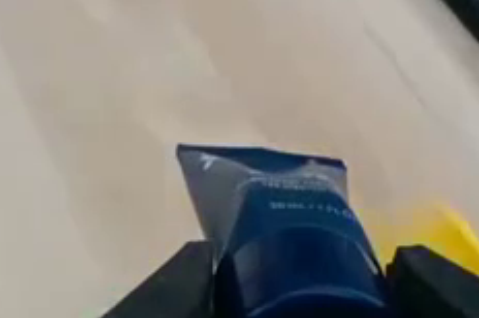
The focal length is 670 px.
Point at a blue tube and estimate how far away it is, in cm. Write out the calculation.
Pixel: (283, 296)
Edge pixels: (215, 310), (384, 285)
Apparent size = √((384 - 215)² + (310 - 285)²) = 171 px
True size ≈ 2.3 cm
Distance from the camera = focal length × true size / apparent size = 670 × 2.3 / 171 = 9.0 cm
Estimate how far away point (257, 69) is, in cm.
34.5
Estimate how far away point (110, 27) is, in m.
0.336
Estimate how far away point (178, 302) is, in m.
0.082
